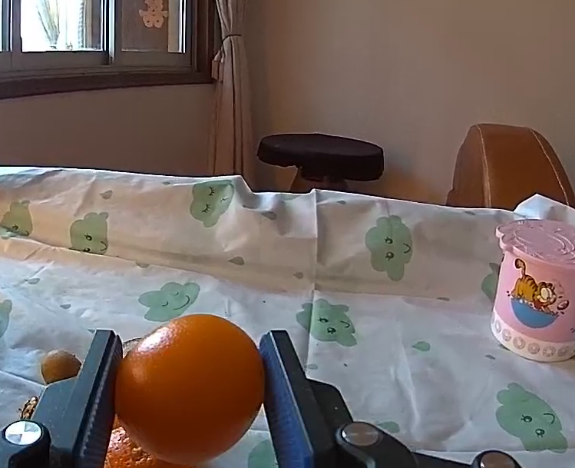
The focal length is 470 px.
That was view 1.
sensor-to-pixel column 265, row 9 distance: 8.1 ft
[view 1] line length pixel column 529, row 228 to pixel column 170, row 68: 6.9 ft
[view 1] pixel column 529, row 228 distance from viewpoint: 1.2 ft
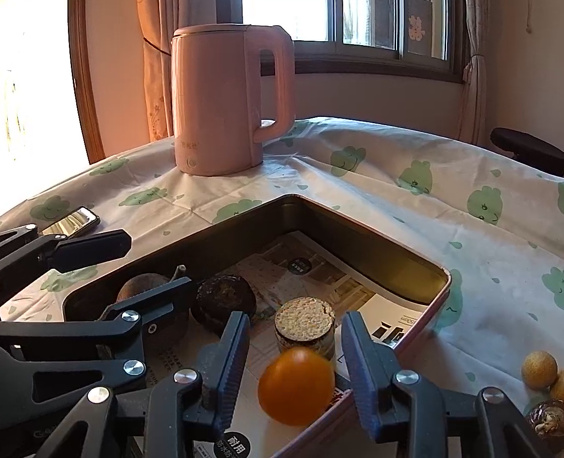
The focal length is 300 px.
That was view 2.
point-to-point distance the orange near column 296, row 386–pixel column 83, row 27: 3.8 ft
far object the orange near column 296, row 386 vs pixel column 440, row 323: pixel column 440, row 323
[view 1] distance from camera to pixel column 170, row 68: 7.0 ft
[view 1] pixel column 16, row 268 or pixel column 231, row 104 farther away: pixel column 231, row 104
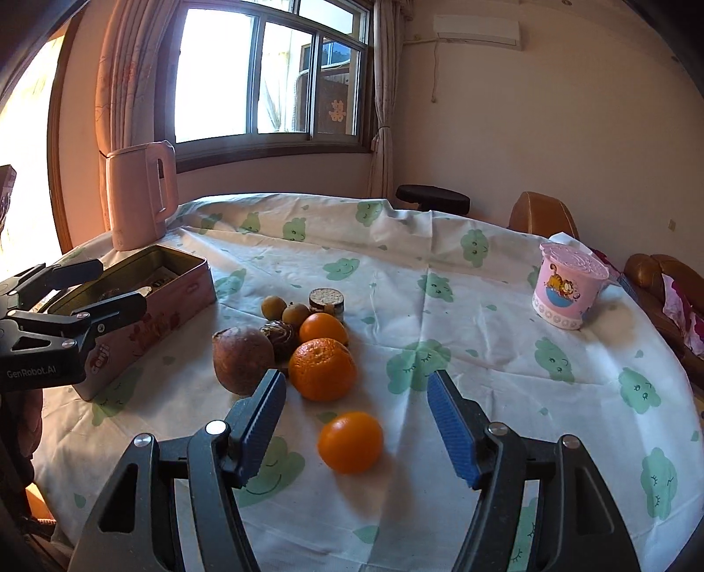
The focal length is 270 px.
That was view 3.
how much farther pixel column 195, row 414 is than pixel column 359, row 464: 0.1 ft
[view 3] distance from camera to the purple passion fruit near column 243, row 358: 0.5 ft
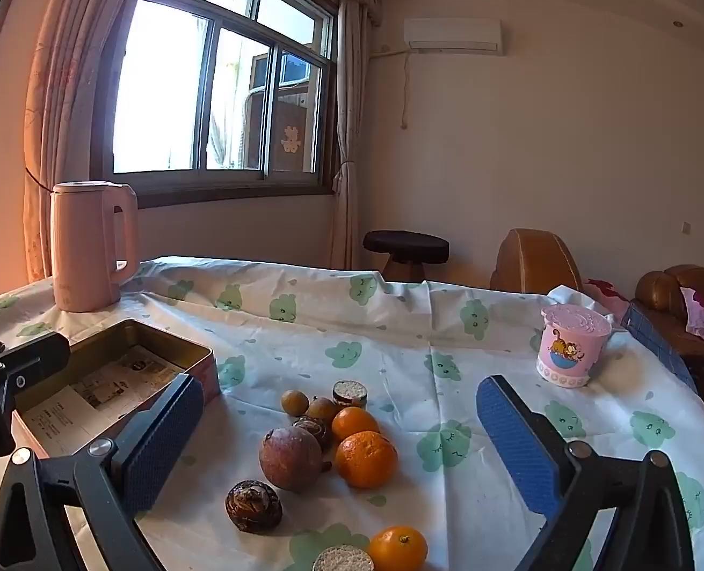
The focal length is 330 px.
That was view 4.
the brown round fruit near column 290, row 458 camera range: 0.6 ft
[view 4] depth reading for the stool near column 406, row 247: 6.8 ft
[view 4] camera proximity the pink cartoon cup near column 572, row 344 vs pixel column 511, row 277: the pink cartoon cup near column 572, row 344
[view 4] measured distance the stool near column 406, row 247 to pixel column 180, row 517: 6.6 ft
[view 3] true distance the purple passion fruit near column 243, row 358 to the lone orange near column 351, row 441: 0.3 ft
